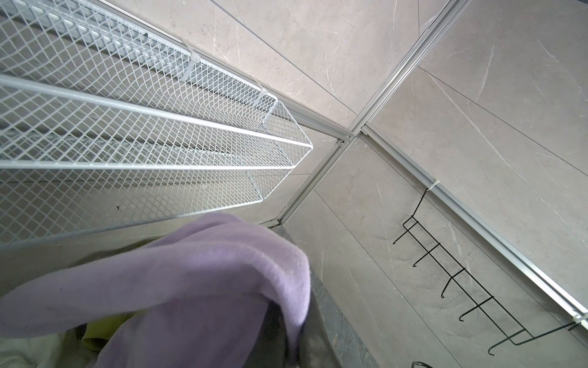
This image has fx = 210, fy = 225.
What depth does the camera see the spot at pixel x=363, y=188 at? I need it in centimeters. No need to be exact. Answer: 71 cm.
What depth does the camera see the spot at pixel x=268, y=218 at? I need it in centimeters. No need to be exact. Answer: 81 cm.
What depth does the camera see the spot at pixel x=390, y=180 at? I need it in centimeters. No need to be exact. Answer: 66 cm.
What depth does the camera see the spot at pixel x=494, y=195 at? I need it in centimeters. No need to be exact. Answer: 53 cm.
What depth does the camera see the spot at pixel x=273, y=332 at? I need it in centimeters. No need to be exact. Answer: 7 cm.
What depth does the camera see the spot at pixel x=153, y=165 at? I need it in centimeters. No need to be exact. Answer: 16 cm.
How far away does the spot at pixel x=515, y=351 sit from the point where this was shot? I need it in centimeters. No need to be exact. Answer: 51 cm.
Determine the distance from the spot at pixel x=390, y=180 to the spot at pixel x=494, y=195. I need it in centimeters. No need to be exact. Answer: 25 cm.
